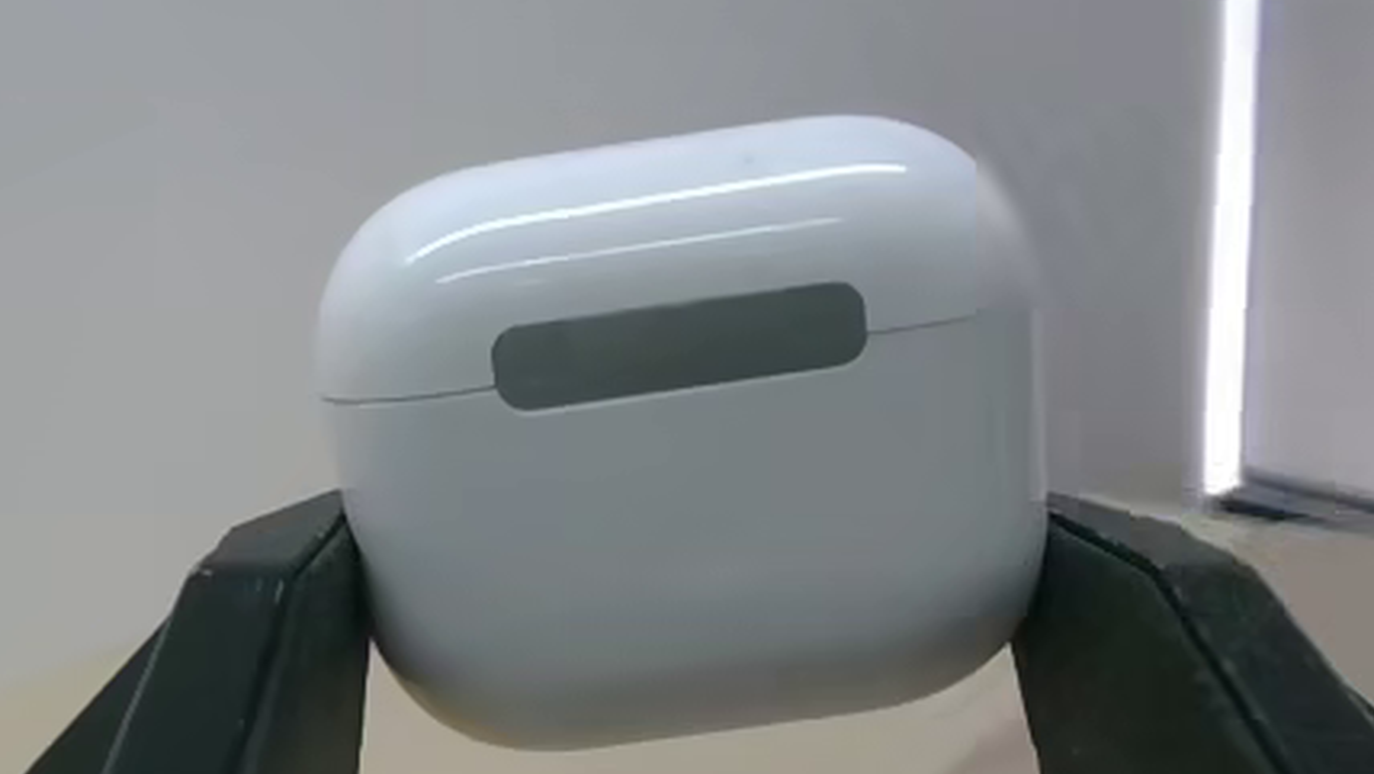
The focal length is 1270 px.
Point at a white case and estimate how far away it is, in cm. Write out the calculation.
Position in the image: (682, 406)
Endpoints: (342, 479), (1036, 387)
Apparent size = sqrt((1036 - 342)^2 + (479 - 387)^2) = 700 px
Physical size: about 4.8 cm
Depth = focal length * physical size / apparent size = 1270 * 4.8 / 700 = 8.7 cm
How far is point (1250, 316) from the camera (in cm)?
105.9
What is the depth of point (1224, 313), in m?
1.072
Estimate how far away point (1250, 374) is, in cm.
107.1
